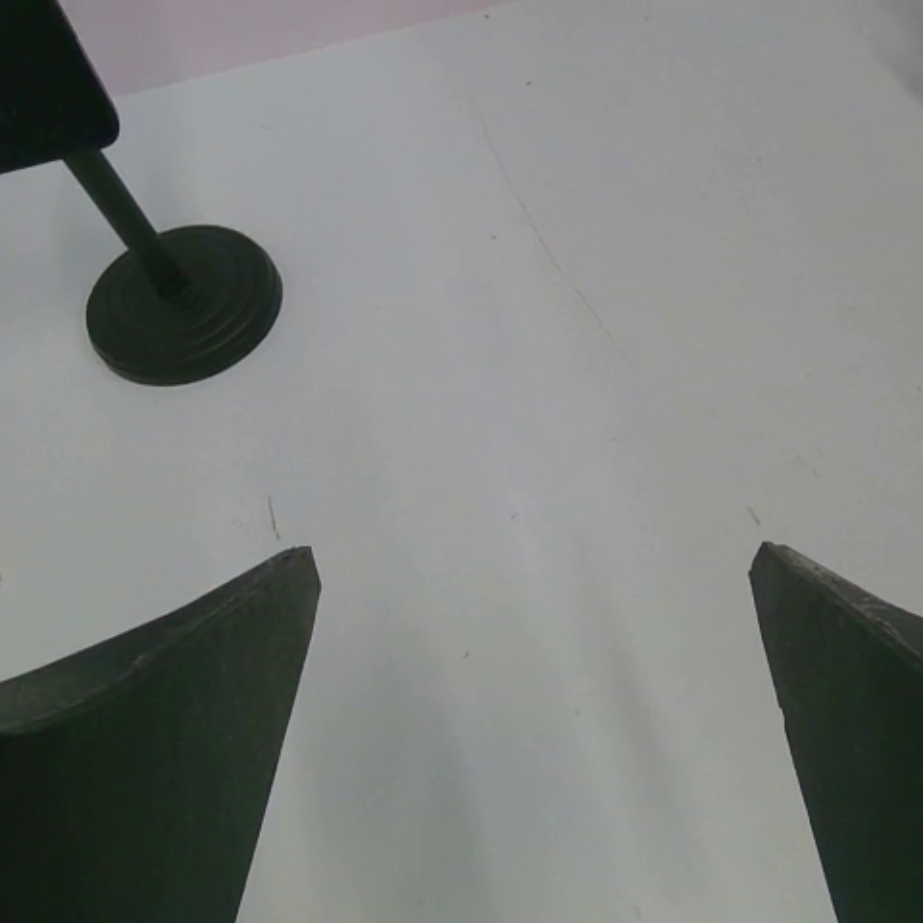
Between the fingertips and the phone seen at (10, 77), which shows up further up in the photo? the phone seen at (10, 77)
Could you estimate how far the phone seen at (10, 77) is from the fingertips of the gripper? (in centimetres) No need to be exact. 31
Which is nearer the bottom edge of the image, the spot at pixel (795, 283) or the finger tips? the finger tips
